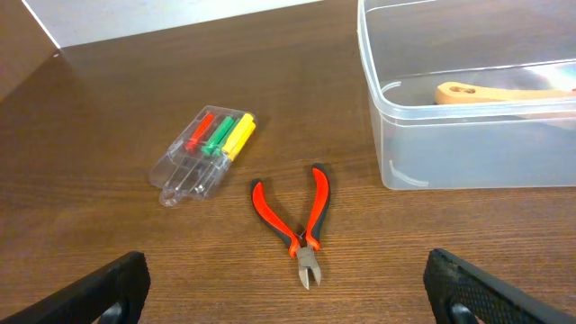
Suppose the image is mirrored top-to-bottom; is the wooden utensil seen at 504,93 then positioned lower in it than the pliers seen at 318,209?
Answer: Yes.
Turn the image a quarter turn anticlockwise: which of the pliers seen at 318,209 or the wooden utensil seen at 504,93 is then nearer the right-hand edge?
Answer: The pliers.
Would the wooden utensil seen at 504,93 be left of centre in a horizontally flipped copy of this image?
Answer: Yes.
To slide the pliers seen at 318,209 toward the wooden utensil seen at 504,93, which way should I push it, left or right, from the camera's view?
Answer: Right.
